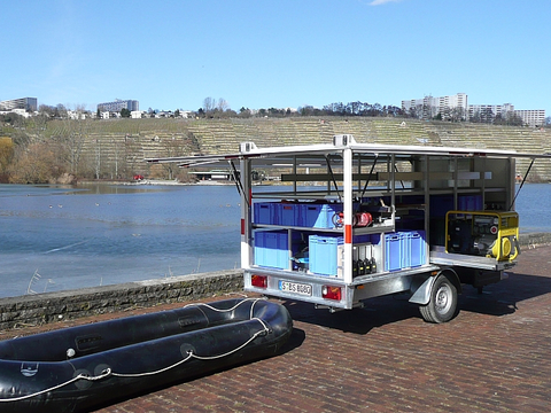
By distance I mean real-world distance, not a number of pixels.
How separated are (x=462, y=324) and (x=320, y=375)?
3.12 meters

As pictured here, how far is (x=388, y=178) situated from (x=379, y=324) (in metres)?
1.98

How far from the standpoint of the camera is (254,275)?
8.69m

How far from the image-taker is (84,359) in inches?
217

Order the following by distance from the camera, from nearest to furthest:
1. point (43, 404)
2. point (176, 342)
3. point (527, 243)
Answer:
1. point (43, 404)
2. point (176, 342)
3. point (527, 243)

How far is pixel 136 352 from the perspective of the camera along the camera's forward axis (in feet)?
19.1

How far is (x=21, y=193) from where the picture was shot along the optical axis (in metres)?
61.5

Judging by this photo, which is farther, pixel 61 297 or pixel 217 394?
pixel 61 297

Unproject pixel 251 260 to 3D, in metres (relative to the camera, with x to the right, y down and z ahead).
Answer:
(-0.32, 0.75, 8.93)

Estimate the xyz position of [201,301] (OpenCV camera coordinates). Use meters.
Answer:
(-1.16, 1.49, 10.19)

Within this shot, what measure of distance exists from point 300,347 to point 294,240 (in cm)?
148

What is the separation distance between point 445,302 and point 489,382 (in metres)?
2.82

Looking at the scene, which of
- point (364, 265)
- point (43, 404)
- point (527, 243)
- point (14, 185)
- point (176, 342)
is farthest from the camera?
point (14, 185)

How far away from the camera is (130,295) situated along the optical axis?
31.0 ft

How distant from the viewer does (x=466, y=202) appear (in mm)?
9620

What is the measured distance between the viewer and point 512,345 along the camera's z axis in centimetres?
764

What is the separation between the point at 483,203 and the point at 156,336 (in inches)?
218

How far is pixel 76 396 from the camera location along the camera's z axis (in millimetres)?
5215

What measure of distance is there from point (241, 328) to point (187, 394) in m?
1.02

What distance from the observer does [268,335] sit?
22.6ft

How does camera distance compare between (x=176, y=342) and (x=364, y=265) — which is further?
(x=364, y=265)

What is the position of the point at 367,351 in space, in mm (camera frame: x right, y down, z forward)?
(1057, 1662, 7418)

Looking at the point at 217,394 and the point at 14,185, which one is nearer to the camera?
the point at 217,394
